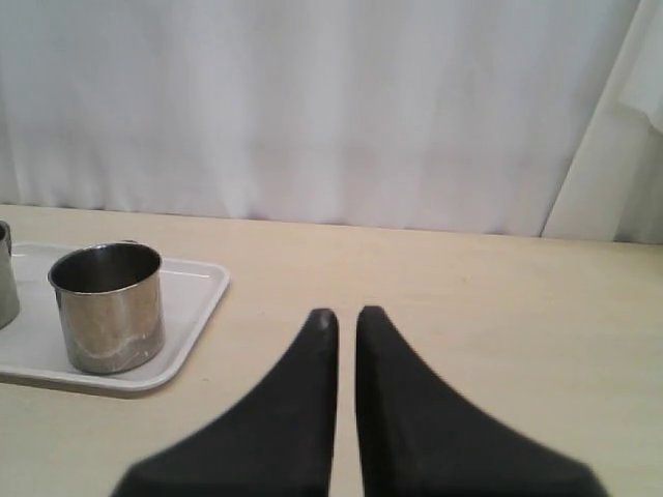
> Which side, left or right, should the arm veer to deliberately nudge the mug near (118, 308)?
left
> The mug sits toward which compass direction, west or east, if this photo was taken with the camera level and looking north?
west
